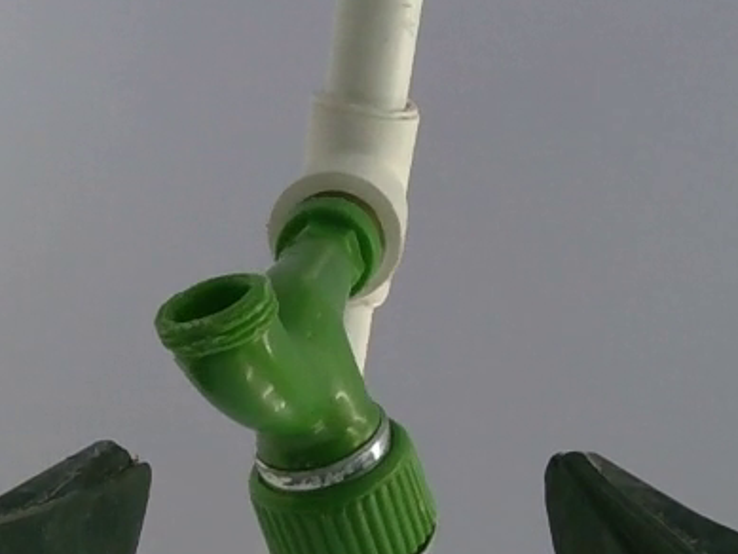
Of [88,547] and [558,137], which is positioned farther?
[558,137]

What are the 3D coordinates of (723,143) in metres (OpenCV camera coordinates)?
(0.280, -0.104, 0.658)

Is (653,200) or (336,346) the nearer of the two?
(336,346)

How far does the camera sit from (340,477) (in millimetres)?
159

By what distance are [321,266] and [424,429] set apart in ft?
1.626

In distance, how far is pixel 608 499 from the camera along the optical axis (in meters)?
0.110

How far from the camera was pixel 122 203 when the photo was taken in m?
0.665

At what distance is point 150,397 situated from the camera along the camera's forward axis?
66.8 cm

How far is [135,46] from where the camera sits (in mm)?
664

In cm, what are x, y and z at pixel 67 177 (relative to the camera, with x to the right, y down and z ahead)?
(-24.3, -7.9, 66.3)

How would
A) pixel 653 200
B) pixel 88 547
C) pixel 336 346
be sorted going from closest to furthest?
1. pixel 88 547
2. pixel 336 346
3. pixel 653 200

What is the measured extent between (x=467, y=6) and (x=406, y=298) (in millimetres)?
235

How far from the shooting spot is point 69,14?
26.08 inches

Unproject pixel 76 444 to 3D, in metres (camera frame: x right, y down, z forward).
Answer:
(-0.243, 0.140, 0.667)

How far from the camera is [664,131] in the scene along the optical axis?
2.161 feet

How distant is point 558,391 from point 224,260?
0.291 metres

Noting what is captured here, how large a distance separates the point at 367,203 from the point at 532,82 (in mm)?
479

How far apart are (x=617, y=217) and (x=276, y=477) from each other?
550mm

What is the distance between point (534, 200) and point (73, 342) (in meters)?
0.391

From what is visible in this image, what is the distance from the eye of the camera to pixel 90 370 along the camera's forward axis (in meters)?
0.666

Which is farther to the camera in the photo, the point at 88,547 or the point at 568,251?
the point at 568,251

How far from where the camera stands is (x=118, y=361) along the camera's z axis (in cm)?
66.7

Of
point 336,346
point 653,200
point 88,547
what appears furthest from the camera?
point 653,200
